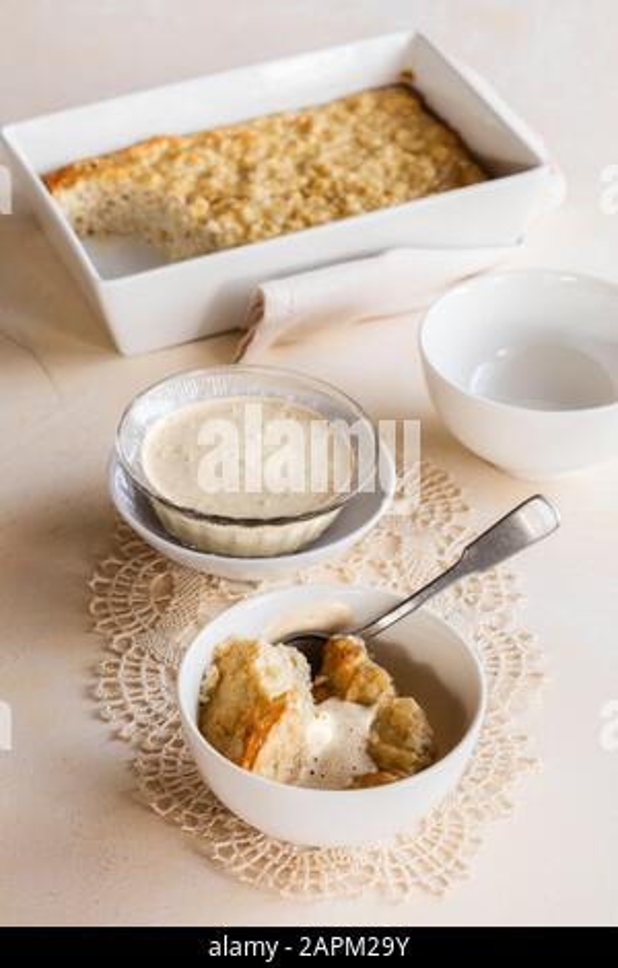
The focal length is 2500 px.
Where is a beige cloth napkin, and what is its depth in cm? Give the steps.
Location: (357, 293)
Edge pixels: (246, 326), (518, 246)
Size in the image = sqrt((518 - 246)**2 + (326 - 246)**2) = 284 px
Physical size ~ 15.2 cm
Distance = focal length * physical size / size in the image = 2500 * 15.2 / 284 = 133.8 cm
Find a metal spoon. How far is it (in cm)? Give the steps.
Location: (468, 563)
Edge pixels: (305, 655), (557, 511)
Size in the image = sqrt((557 - 305)**2 + (655 - 511)**2) = 290 px
Physical size ~ 13.1 cm
Distance = focal length * physical size / size in the image = 2500 * 13.1 / 290 = 112.9 cm
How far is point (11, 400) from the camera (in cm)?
131.9
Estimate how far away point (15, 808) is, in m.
1.081
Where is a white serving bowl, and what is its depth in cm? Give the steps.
Location: (413, 672)
Edge pixels: (194, 754), (483, 688)
Size in the image = sqrt((483 - 194)**2 + (754 - 688)**2) = 296 px
Physical size ~ 12.1 cm
Distance = focal length * physical size / size in the image = 2500 * 12.1 / 296 = 102.2 cm
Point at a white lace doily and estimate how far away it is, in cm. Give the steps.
Location: (388, 559)
Edge pixels: (99, 678), (516, 723)
Size in the image = sqrt((516 - 99)**2 + (723 - 678)**2) = 419 px
Physical size ~ 19.0 cm
Distance = focal length * physical size / size in the image = 2500 * 19.0 / 419 = 113.4 cm
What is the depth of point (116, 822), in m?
1.075
